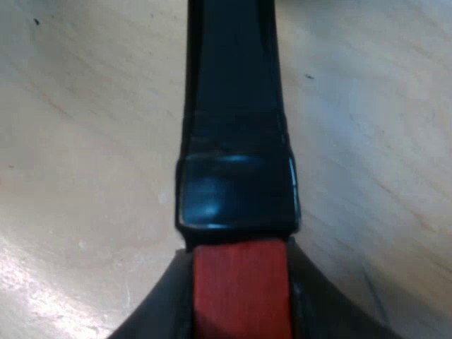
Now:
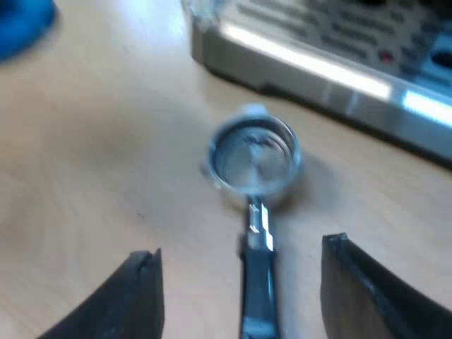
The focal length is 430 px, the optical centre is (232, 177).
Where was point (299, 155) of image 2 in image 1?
out of view
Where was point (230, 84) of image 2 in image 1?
out of view
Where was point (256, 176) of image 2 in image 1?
out of view
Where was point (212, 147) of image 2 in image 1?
out of view
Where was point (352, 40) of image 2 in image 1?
out of view
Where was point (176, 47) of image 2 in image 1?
out of view
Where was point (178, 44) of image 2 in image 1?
out of view
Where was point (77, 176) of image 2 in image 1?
out of view
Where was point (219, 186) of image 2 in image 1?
out of view
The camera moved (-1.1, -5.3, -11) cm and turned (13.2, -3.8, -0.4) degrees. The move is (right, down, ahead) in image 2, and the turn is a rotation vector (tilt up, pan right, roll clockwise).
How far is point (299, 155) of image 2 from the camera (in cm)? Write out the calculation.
Match in image 1: out of view, so can't triangulate
Depth ≈ 26.5 cm
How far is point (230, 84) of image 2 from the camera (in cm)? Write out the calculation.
Match in image 1: out of view, so can't triangulate
Depth ≈ 38.7 cm
